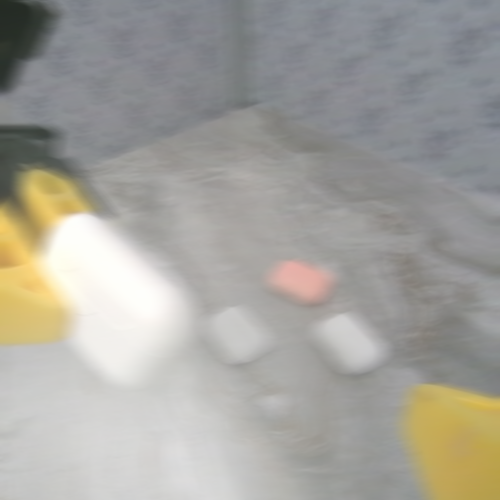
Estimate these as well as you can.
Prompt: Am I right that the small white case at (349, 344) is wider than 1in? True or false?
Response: True

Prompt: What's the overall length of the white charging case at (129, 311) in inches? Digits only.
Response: 2.2

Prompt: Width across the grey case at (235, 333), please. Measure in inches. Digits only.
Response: 2.2

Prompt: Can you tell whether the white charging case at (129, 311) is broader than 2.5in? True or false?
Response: False

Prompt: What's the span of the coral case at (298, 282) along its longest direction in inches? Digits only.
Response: 2.3

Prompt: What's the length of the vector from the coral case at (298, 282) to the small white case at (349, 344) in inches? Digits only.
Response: 3.5

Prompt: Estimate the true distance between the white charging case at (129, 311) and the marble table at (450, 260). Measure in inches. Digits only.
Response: 18.0

